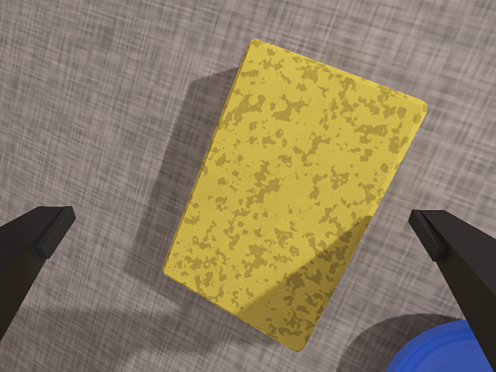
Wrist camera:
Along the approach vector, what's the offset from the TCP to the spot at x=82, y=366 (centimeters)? Around 2.8 centimeters.
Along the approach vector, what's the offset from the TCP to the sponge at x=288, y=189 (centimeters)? Around 2.1 centimeters.
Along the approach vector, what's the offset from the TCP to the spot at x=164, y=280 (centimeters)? Around 4.0 centimeters.
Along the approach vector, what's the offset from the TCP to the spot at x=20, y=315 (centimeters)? Around 5.2 centimeters.
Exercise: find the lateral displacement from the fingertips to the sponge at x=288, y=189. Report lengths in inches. Right by 0.7 inches.
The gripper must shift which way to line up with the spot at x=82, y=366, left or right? Left.
